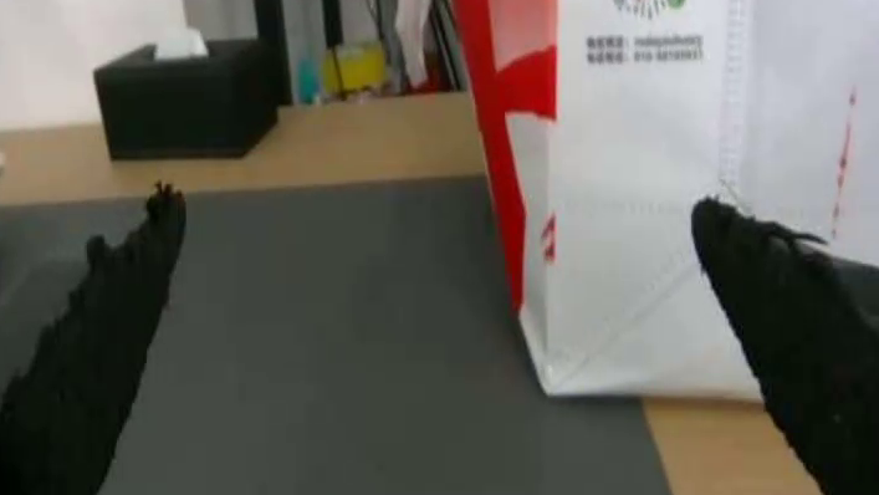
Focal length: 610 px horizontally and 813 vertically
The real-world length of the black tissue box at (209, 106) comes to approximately 23 cm.
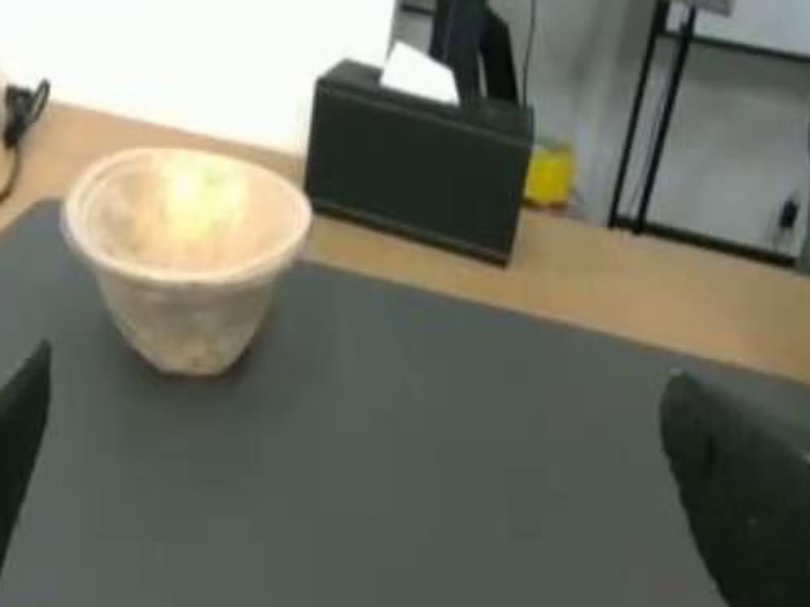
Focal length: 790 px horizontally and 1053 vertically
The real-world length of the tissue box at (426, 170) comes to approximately 19 cm.
